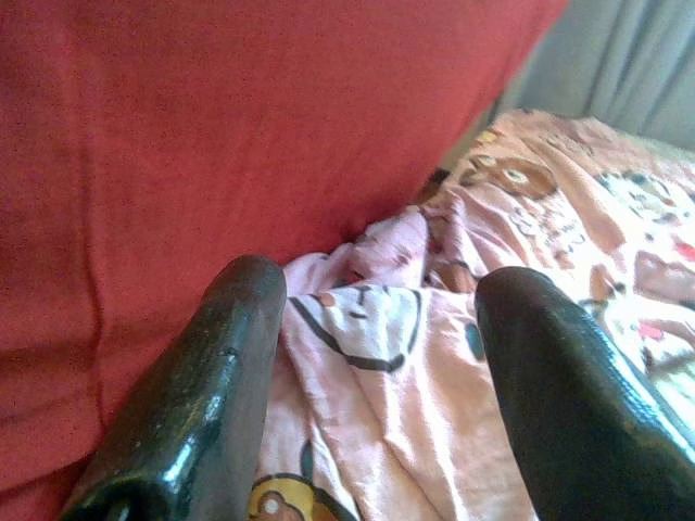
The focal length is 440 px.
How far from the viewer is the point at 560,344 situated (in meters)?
0.068

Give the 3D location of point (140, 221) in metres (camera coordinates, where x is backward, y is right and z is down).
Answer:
(-0.206, -0.098, -0.018)

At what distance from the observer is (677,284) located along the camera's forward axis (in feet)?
1.997

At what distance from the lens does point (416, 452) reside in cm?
34.3

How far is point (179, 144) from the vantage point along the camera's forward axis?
0.638 ft

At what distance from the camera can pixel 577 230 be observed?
72.4 centimetres

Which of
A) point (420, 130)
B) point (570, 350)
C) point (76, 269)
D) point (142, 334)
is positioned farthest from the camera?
point (420, 130)

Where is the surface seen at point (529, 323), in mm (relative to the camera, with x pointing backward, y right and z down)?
(-77, 32, 11)

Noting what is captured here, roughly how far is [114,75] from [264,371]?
0.124 metres

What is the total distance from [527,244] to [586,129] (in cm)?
61.9

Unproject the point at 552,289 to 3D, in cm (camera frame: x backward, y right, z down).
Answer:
(-8.3, 3.9, 0.5)

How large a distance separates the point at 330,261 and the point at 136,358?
0.258 meters

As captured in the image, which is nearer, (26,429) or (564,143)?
(26,429)

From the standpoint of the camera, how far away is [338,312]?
394 millimetres

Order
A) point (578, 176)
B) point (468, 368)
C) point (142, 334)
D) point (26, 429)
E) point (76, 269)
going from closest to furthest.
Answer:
point (76, 269)
point (26, 429)
point (142, 334)
point (468, 368)
point (578, 176)

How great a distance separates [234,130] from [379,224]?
395 millimetres

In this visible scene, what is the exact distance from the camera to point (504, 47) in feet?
1.601

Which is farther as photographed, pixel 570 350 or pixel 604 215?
pixel 604 215

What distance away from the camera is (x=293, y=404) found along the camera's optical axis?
35.2 cm

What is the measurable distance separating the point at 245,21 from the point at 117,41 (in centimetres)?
5.8

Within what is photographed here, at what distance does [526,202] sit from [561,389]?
779mm

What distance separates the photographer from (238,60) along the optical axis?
192mm
